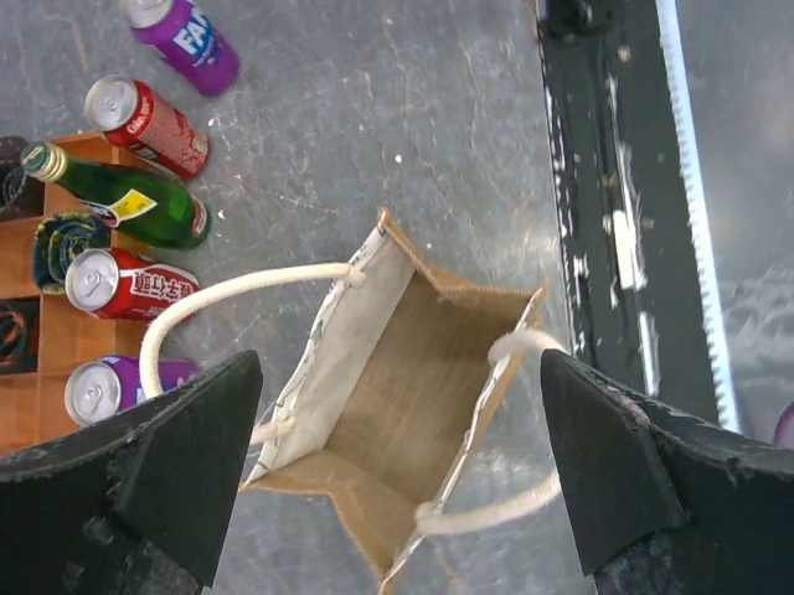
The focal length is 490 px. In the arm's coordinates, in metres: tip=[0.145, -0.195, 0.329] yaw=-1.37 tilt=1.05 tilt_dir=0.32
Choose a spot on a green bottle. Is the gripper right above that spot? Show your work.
Green bottle: at (139, 203)
Spot straight below the gripper: (472, 366)
Error right in the image ≈ -0.278 m
Error up in the image ≈ 0.144 m
Image right, in the arm's axes = (cos(yaw), sin(yaw)) = (cos(-1.37), sin(-1.37)) = (0.199, -0.980)
Image up, in the arm's axes = (-sin(yaw), cos(yaw)) = (0.980, 0.199)
Move = error right * image right + error up * image up = -0.278 * (0.199, -0.980) + 0.144 * (0.980, 0.199) = (0.086, 0.301) m
Goal = tip + move = (0.145, -0.195) + (0.086, 0.301) = (0.231, 0.106) m
Length of the move = sqrt(0.086^2 + 0.301^2) = 0.313 m
Lined up (within 0.02 m)? 0.313 >= 0.02, so no
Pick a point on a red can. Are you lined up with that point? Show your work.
Red can: at (137, 120)
Spot straight below the gripper: (472, 366)
Error right in the image ≈ -0.285 m
Error up in the image ≈ 0.223 m
Image right, in the arm's axes = (cos(yaw), sin(yaw)) = (cos(-1.37), sin(-1.37)) = (0.199, -0.980)
Image up, in the arm's axes = (-sin(yaw), cos(yaw)) = (0.980, 0.199)
Move = error right * image right + error up * image up = -0.285 * (0.199, -0.980) + 0.223 * (0.980, 0.199) = (0.162, 0.324) m
Goal = tip + move = (0.145, -0.195) + (0.162, 0.324) = (0.307, 0.129) m
Length of the move = sqrt(0.162^2 + 0.324^2) = 0.362 m
Lined up (within 0.02 m)? 0.362 >= 0.02, so no
